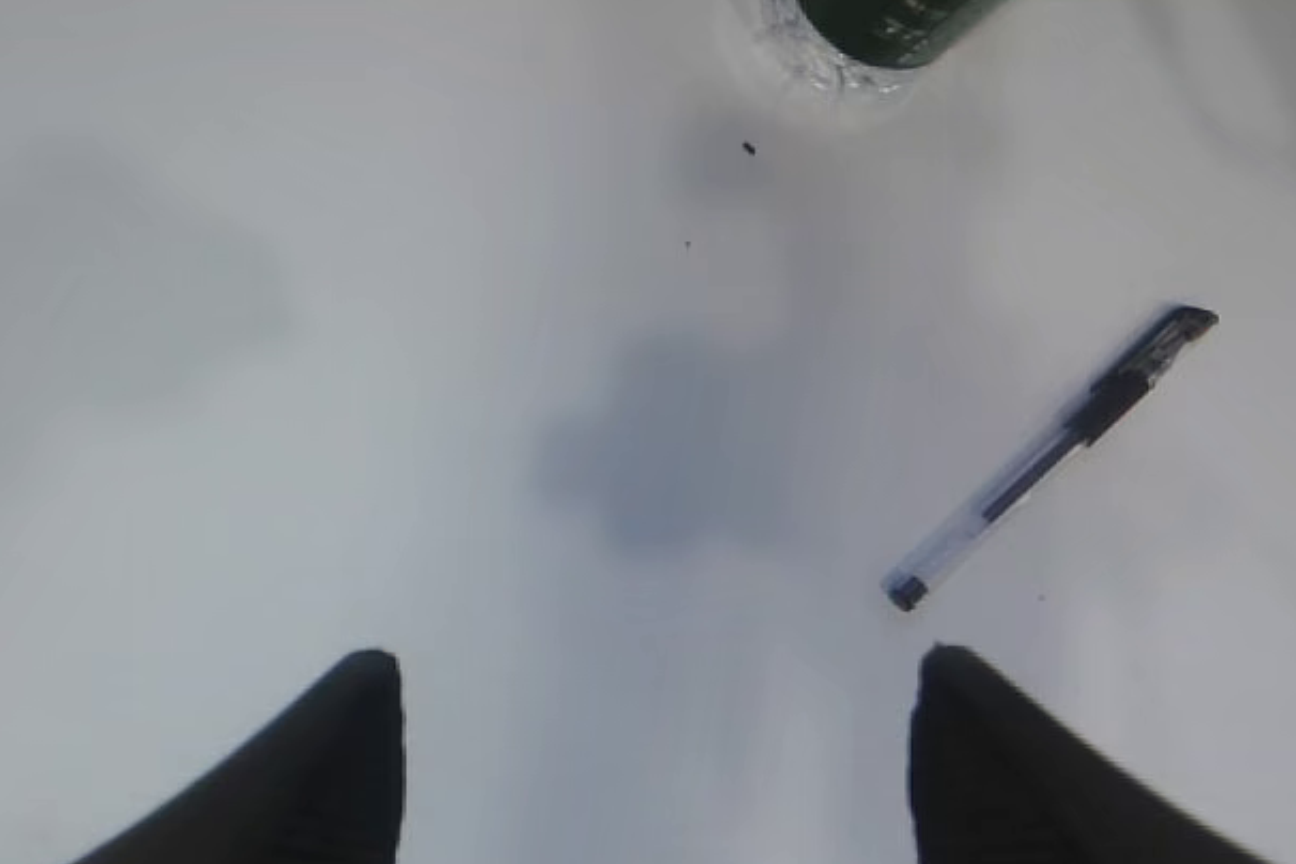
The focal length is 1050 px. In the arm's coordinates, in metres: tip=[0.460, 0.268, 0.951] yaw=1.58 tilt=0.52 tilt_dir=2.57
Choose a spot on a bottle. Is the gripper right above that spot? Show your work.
Bottle: at (856, 31)
Spot straight below the gripper: (458, 595)
Error right in the image ≈ 0.101 m
Error up in the image ≈ 0.156 m
Image right, in the arm's axes = (cos(yaw), sin(yaw)) = (cos(1.58), sin(1.58)) = (-0.009, 1.000)
Image up, in the arm's axes = (-sin(yaw), cos(yaw)) = (-1.000, -0.009)
Move = error right × image right + error up × image up = 0.101 × (-0.009, 1.000) + 0.156 × (-1.000, -0.009) = (-0.157, 0.100) m
Target = tip + move = (0.460, 0.268) + (-0.157, 0.100) = (0.303, 0.368) m
Length of the move = √((-0.157)² + 0.100²) = 0.186 m
Lined up (within 0.02 m)? 0.186 ≥ 0.02, so no
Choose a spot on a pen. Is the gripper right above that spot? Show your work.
Pen: at (1149, 353)
Spot straight below the gripper: (458, 595)
Error right in the image ≈ 0.225 m
Error up in the image ≈ 0.077 m
Image right, in the arm's axes = (cos(yaw), sin(yaw)) = (cos(1.58), sin(1.58)) = (-0.009, 1.000)
Image up, in the arm's axes = (-sin(yaw), cos(yaw)) = (-1.000, -0.009)
Move = error right × image right + error up × image up = 0.225 × (-0.009, 1.000) + 0.077 × (-1.000, -0.009) = (-0.079, 0.224) m
Target = tip + move = (0.460, 0.268) + (-0.079, 0.224) = (0.381, 0.492) m
Length of the move = √((-0.079)² + 0.224²) = 0.238 m
Lined up (within 0.02 m)? 0.238 ≥ 0.02, so no
